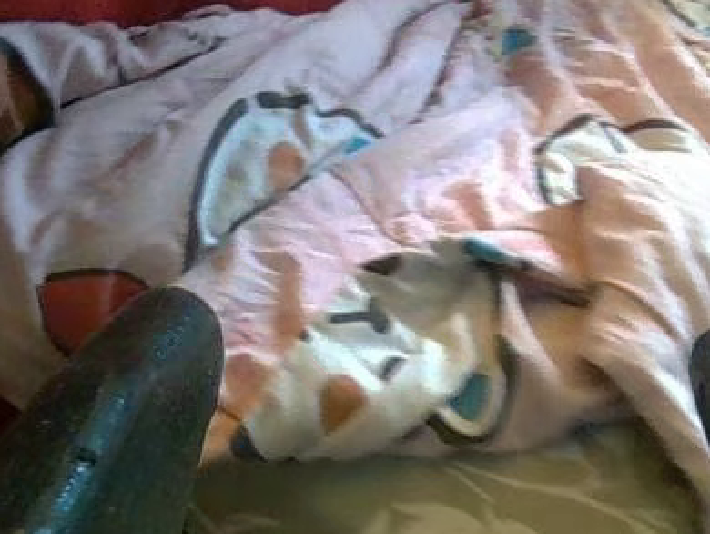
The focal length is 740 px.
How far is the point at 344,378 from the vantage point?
31.4cm

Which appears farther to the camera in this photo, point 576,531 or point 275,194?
point 275,194

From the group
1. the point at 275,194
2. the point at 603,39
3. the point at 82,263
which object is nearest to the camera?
the point at 82,263

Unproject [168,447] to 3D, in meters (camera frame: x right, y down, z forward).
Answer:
(-0.020, 0.020, 0.079)

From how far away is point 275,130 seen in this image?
0.42 m

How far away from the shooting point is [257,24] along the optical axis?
19.35 inches

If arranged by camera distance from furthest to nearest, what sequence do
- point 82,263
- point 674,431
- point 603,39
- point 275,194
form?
point 603,39, point 275,194, point 82,263, point 674,431

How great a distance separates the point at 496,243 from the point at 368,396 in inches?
4.04

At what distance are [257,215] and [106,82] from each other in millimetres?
111

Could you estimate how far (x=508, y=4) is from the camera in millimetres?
700

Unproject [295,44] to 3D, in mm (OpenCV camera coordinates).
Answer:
(-36, -138, 466)

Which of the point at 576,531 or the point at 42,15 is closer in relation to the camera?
the point at 576,531

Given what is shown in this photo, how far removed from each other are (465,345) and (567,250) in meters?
0.09

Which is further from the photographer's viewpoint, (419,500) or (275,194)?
(275,194)

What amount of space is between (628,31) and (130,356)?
744mm

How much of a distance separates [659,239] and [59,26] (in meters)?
0.33

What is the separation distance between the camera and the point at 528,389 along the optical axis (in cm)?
32.4

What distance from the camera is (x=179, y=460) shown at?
0.08 meters

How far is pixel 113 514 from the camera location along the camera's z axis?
66 mm

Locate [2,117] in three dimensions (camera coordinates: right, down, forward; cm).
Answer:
(-17.4, -7.3, 37.8)

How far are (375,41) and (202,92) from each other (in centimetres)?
15.7

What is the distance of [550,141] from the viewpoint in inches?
21.49

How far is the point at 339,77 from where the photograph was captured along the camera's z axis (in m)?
0.47
